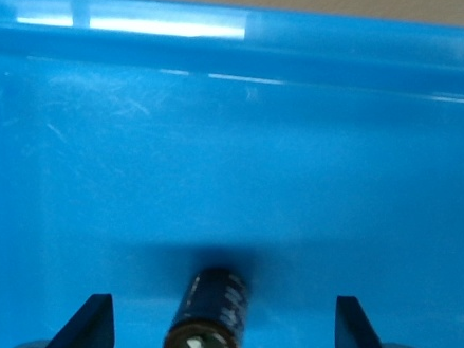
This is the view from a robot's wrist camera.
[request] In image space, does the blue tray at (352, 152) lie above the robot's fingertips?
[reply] Yes.
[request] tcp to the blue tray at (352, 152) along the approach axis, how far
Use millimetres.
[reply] 15 millimetres.
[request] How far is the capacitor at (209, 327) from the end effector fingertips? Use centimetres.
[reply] 1.4 centimetres.
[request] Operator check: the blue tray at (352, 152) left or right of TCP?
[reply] Right.
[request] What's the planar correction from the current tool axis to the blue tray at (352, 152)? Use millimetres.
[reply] Right: 54 millimetres / up: 67 millimetres.
